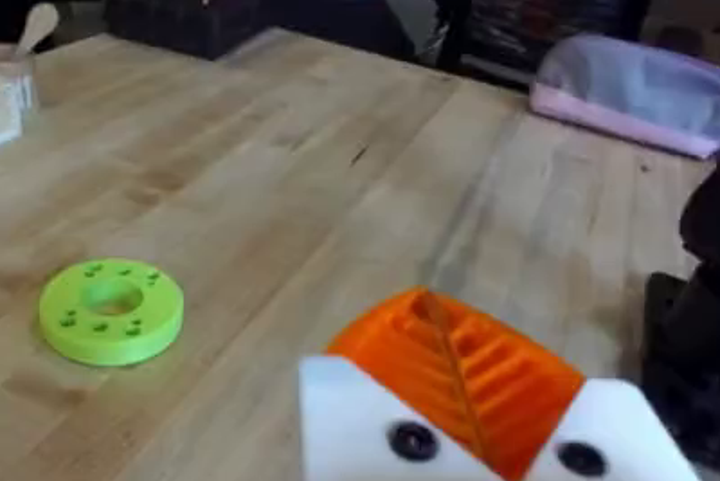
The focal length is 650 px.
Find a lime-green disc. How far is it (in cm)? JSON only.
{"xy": [112, 298], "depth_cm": 42.9}
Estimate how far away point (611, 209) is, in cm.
63.6
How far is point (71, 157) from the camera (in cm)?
59.4
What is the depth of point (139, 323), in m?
0.399
